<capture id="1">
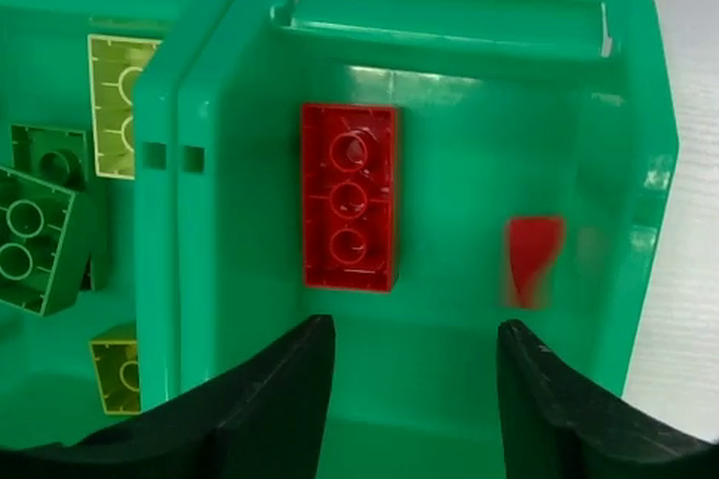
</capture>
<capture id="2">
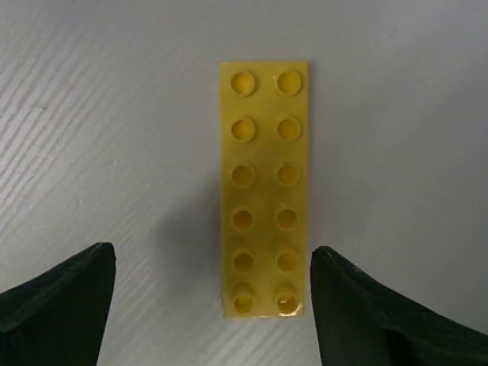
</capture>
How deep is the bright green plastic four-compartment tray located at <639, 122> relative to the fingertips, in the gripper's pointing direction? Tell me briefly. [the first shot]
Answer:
The bright green plastic four-compartment tray located at <639, 122>: 30 mm.
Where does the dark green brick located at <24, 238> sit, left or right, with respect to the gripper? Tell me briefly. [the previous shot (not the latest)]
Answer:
Confirmed: left.
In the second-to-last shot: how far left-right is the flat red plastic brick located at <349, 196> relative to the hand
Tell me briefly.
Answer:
Approximately 24 mm to the left.
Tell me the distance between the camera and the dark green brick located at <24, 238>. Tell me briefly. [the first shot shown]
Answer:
Approximately 202 mm.
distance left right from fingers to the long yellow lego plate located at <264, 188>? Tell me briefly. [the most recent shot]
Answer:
Should be 19 mm to the right.
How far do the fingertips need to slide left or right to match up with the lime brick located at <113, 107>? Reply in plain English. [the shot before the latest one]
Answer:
105 mm to the left to line up with the lime brick located at <113, 107>.
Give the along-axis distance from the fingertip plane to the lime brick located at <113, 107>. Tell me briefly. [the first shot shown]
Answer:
85 mm forward.
